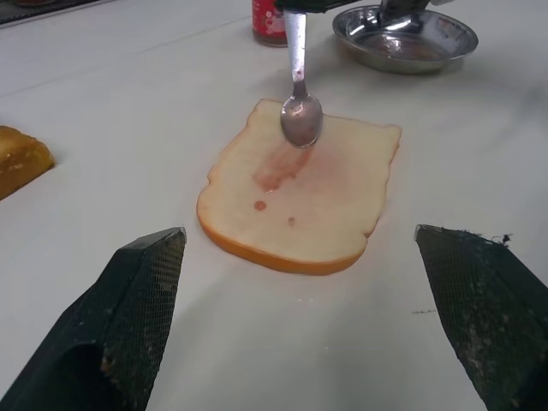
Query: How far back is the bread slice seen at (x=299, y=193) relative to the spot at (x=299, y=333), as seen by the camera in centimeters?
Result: about 4.5 cm
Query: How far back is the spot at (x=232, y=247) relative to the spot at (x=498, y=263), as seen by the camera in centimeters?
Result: about 10.2 cm
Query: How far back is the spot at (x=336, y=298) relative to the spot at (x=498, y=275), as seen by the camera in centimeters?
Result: about 9.2 cm
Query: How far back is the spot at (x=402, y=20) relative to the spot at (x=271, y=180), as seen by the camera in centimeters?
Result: about 17.0 cm
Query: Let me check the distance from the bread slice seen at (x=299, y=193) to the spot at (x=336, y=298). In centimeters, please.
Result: about 6.2 cm
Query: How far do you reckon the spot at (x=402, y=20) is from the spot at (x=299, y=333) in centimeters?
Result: about 36.7 cm
